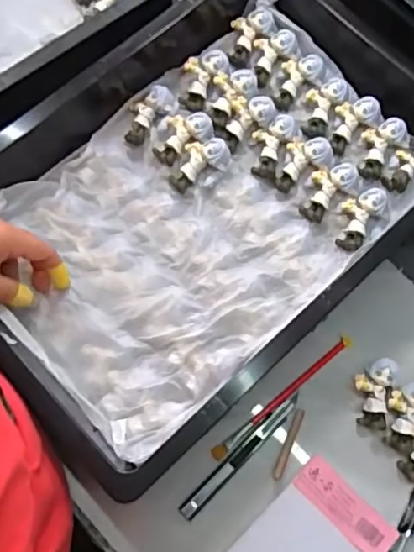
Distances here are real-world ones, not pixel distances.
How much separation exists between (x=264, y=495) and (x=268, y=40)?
435 mm

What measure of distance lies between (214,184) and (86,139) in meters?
0.139

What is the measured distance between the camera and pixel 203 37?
0.619 meters

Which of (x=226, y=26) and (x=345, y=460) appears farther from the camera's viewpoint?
(x=226, y=26)

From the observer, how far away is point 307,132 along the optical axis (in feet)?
1.863

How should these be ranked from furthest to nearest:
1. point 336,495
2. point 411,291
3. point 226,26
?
1. point 226,26
2. point 411,291
3. point 336,495

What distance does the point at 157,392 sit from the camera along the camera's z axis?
1.628 feet

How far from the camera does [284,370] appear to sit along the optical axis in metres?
0.523

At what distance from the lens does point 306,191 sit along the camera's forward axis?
1.805ft

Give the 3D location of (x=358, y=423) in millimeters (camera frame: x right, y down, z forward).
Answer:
(136, 132, 507)

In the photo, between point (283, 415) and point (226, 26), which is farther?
point (226, 26)

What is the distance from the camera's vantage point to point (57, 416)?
0.448m

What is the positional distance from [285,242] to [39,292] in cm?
22.7

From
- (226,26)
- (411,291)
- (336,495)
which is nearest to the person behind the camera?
(336,495)

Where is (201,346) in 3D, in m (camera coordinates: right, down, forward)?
(-0.004, 0.062, 0.508)

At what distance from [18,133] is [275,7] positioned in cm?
28.5

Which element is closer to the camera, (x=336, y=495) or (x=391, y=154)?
(x=336, y=495)

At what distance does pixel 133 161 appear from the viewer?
0.582 m

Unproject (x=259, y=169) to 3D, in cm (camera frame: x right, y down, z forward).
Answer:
(5.1, -10.0, 55.4)

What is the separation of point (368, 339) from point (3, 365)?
315 millimetres

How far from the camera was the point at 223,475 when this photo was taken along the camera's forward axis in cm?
49.9

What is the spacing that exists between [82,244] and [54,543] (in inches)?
10.09

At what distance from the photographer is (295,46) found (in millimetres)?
591
